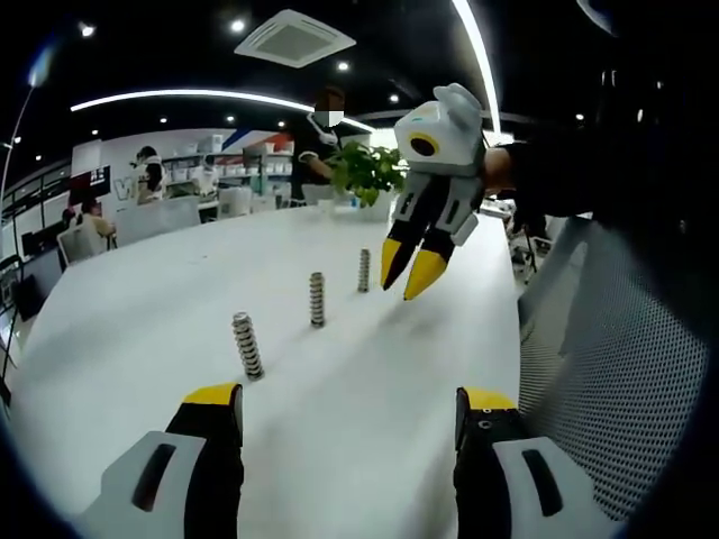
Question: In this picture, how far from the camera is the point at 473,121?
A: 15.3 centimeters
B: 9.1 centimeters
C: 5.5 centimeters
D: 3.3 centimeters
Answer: A

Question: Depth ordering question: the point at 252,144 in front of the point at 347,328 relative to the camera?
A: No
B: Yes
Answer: A

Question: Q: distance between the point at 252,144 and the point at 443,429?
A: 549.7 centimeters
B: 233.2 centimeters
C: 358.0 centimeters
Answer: A

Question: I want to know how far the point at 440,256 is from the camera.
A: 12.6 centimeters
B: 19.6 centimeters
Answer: B

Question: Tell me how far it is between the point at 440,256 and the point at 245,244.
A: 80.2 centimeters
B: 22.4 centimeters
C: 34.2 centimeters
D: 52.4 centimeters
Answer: D

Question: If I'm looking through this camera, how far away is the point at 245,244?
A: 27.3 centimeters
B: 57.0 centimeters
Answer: B

